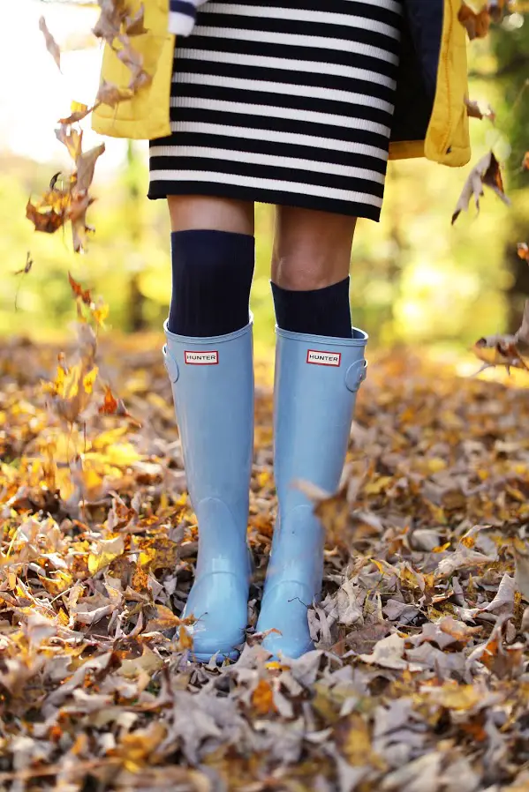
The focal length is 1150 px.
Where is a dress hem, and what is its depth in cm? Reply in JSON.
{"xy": [263, 198], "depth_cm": 128.6}
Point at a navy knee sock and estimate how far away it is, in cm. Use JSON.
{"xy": [210, 282], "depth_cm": 132.7}
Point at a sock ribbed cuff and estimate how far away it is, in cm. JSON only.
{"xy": [314, 310], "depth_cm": 138.0}
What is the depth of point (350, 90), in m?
1.283
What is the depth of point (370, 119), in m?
1.303
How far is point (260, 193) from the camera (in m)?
1.287
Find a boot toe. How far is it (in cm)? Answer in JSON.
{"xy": [217, 616], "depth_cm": 135.2}
